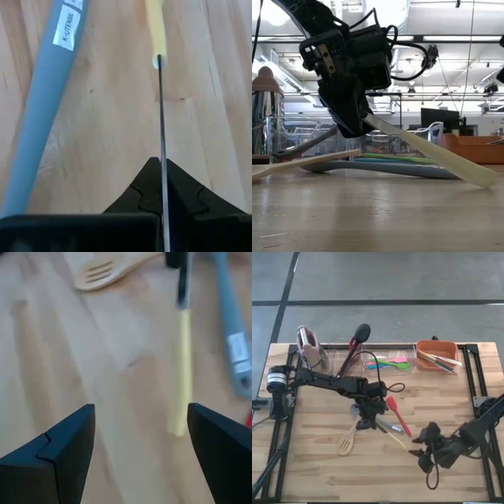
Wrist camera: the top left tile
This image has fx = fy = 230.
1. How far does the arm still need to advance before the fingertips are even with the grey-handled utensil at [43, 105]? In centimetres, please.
Roughly 2.5 cm ahead of the tips.
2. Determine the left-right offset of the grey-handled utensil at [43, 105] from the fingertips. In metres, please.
0.063 m left or so.
